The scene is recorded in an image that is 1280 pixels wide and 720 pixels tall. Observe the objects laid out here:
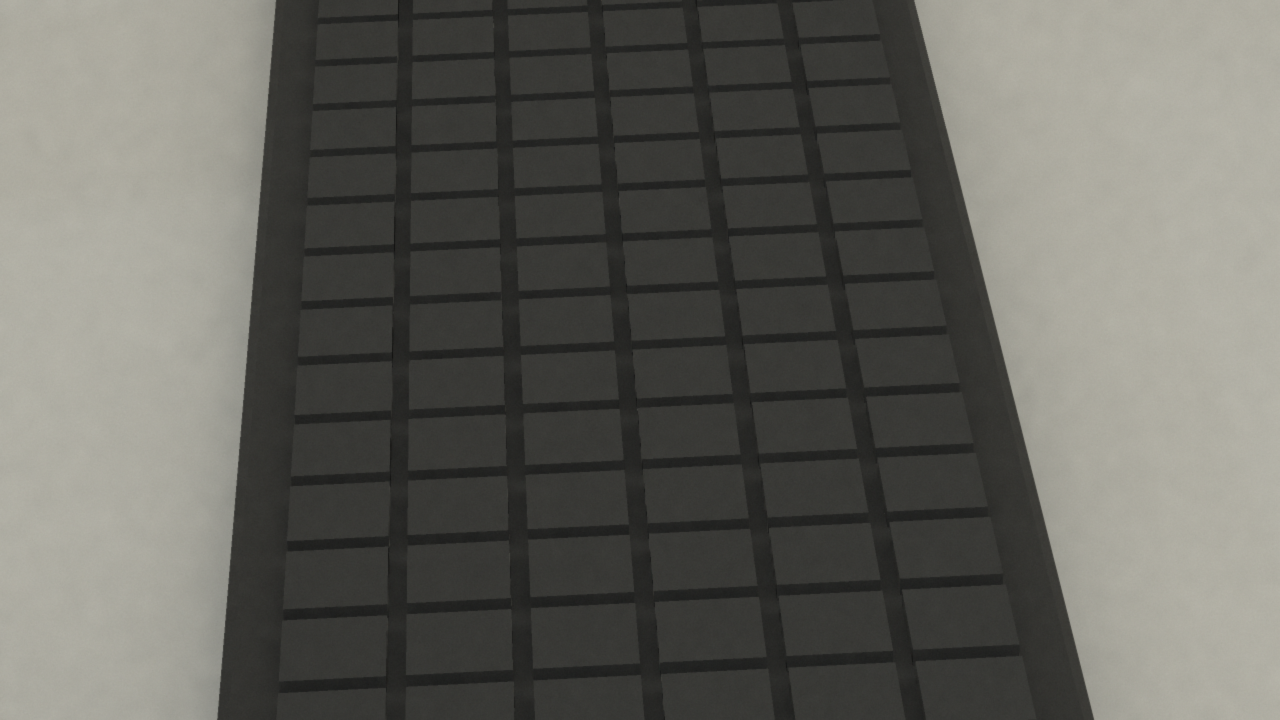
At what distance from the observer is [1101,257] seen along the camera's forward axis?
710 millimetres

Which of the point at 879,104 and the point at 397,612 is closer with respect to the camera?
the point at 397,612

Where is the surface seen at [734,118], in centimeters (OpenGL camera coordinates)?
(1.8, 4.6, -72.5)

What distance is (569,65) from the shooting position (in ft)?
2.45

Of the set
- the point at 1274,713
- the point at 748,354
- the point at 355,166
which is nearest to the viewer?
the point at 1274,713

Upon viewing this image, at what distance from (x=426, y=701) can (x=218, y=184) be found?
0.20 meters

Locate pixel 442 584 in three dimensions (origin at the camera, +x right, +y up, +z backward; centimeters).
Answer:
(-3.1, -3.5, -59.3)

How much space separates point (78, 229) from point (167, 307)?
0.121ft

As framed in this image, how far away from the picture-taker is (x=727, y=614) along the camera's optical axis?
0.58 meters

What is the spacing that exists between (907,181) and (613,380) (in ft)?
0.28

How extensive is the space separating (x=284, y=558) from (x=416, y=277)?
0.09 meters

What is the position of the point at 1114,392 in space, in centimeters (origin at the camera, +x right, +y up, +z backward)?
(8.3, -0.6, -66.9)

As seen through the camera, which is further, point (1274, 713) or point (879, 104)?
point (879, 104)

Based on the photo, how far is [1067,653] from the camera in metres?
0.58

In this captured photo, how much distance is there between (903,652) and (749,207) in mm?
137

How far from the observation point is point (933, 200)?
70.2cm

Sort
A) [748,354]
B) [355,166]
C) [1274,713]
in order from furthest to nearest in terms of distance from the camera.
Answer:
1. [355,166]
2. [748,354]
3. [1274,713]

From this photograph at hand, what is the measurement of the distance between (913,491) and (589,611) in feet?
0.20

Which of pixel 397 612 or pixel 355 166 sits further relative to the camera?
pixel 355 166

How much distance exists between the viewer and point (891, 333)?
2.156 feet

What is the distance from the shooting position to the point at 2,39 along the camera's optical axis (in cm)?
80.3

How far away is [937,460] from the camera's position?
0.62 meters

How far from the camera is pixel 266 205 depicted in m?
0.71
